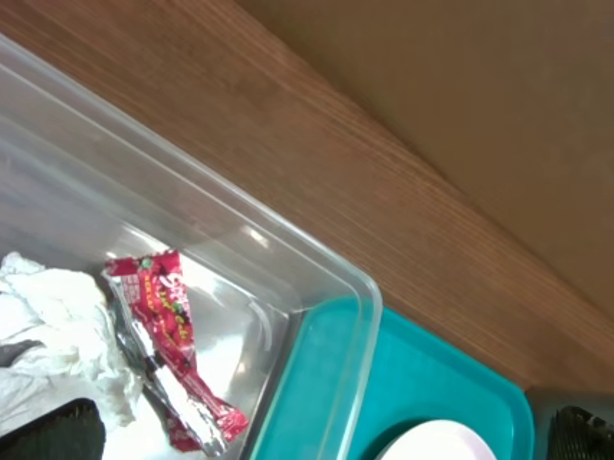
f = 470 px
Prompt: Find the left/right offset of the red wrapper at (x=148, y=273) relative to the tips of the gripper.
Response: 11.3 cm left

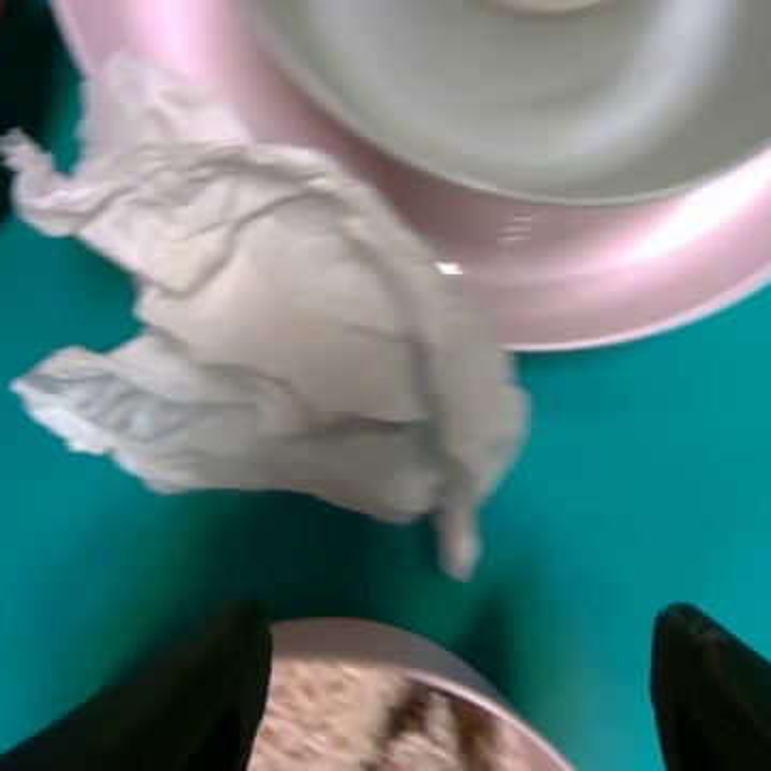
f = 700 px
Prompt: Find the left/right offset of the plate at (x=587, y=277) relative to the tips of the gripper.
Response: 2.8 cm right

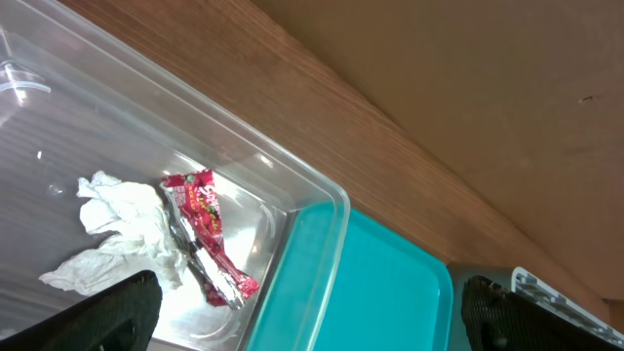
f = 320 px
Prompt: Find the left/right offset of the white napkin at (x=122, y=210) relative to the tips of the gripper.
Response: 16.2 cm left

